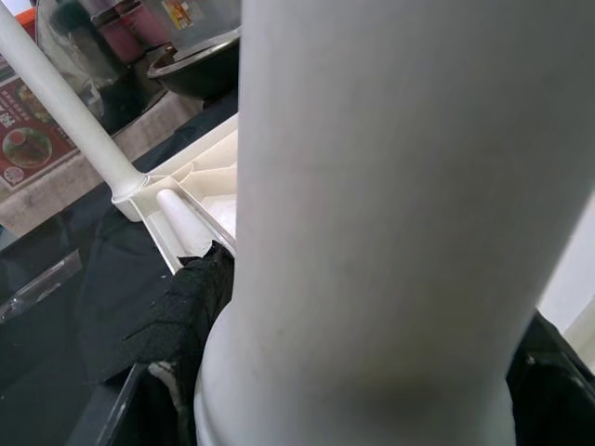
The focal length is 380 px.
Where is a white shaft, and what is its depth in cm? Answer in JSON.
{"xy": [19, 50], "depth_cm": 34.9}
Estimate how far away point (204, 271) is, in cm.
8.8
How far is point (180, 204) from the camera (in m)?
0.392
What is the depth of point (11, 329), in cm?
38.3
